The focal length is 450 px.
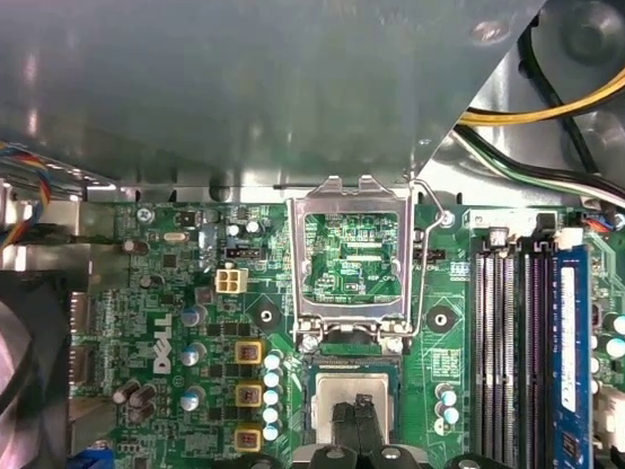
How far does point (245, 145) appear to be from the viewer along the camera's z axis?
13.7 centimetres

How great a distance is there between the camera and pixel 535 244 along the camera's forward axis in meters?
0.172

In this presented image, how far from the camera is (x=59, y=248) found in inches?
6.87

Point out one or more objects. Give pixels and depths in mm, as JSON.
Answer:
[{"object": "fan", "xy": [1, 388], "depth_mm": 133}, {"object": "cpu", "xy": [346, 395], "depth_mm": 179}]

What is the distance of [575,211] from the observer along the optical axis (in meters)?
0.184

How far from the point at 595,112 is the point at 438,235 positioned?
94 mm

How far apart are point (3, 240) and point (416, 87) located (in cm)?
14.1

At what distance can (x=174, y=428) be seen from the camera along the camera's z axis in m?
0.195

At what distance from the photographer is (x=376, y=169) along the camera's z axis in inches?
6.43

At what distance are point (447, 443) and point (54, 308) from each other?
0.159 meters

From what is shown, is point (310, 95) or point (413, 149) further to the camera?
point (413, 149)

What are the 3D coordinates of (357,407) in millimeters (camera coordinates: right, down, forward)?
(16, 63, 160)

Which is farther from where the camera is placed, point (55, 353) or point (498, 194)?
point (498, 194)

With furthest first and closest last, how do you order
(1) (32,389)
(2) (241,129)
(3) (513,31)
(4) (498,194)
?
1. (4) (498,194)
2. (1) (32,389)
3. (2) (241,129)
4. (3) (513,31)

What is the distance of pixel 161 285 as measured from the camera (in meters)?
0.200

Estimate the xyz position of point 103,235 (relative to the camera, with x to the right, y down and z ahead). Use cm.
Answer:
(-9.0, 0.0, 19.5)

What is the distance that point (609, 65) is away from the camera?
0.655 ft

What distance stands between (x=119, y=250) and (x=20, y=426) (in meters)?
0.076
